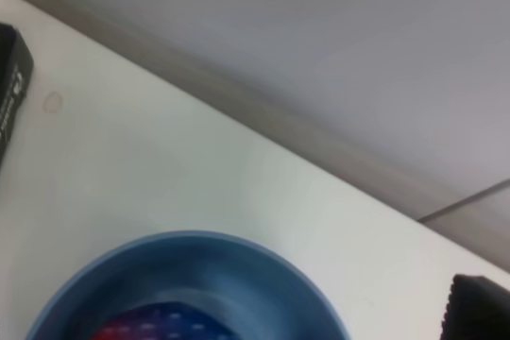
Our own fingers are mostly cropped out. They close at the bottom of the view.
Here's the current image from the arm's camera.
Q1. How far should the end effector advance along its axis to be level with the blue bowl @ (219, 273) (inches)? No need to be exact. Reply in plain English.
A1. Around 4 in to go.

